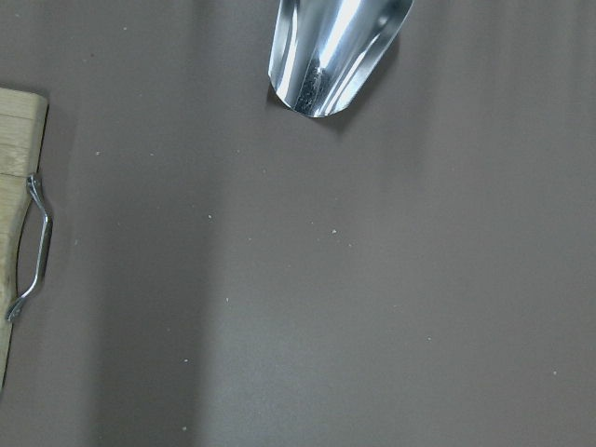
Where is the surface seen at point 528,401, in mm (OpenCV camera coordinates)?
(195, 153, 366)

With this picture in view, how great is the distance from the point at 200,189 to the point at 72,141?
0.358 ft

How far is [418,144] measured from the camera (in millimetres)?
359

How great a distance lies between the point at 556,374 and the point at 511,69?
10.35 inches

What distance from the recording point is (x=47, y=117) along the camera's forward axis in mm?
344

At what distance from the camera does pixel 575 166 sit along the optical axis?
14.41 inches

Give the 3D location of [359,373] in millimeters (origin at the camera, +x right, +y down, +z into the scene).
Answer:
(51, 126, 359)

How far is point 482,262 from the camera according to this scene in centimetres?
36.3

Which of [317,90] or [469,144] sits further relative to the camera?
[469,144]

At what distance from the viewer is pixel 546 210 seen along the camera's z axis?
365 mm

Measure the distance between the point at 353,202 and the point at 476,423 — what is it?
214 mm

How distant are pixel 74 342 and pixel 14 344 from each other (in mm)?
47

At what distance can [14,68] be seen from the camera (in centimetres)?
34.3

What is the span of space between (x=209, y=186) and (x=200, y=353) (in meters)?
0.136

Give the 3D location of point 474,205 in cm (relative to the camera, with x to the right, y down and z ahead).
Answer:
(14.7, -1.4, 36.2)

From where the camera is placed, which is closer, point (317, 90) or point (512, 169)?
point (317, 90)

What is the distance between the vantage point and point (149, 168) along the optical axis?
349mm

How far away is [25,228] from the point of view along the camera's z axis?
0.342 meters

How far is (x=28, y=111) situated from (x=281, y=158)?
19.6cm

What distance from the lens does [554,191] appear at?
365mm
